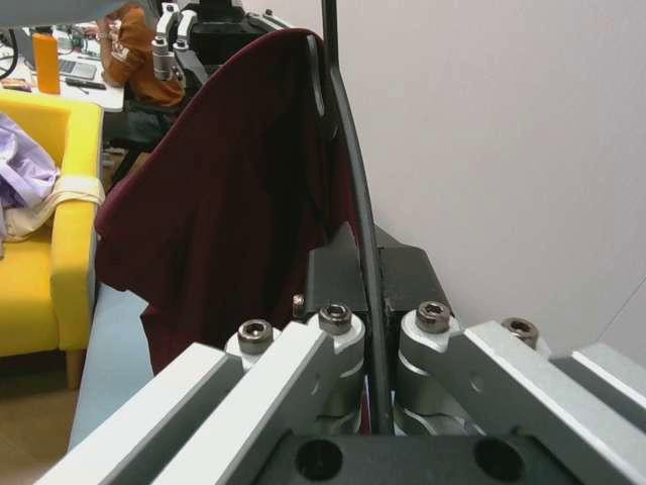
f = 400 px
Query: Need depth of the surface at (354,253) from the camera. Give it in centimeters. A rough figure will do.
Result: 16 cm.
Query: I'd like the distance from the camera to the surface at (120,22). Give it in centimeters. A rough figure will do.
Result: 152 cm.
Query: Now find how far the surface at (120,22) is from the surface at (354,253). Give it in centimeters. A rough figure will do.
Result: 178 cm.
